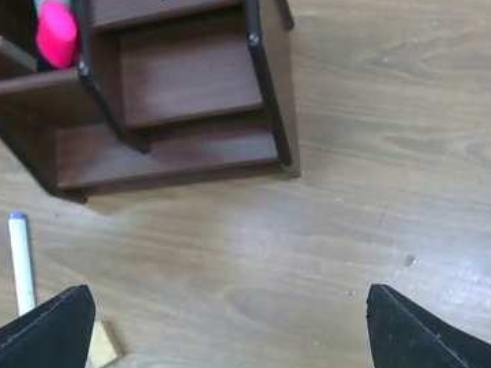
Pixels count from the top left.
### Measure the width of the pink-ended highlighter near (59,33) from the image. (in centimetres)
Around 2.4 centimetres, I'd say.

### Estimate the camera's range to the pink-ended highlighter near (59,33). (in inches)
It's about 11.6 inches away.

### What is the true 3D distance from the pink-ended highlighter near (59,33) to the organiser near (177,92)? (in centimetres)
7.9 centimetres or so.

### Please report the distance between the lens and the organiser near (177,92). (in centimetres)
Depth: 34.2 centimetres.

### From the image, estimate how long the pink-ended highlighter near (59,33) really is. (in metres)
close to 0.037 metres

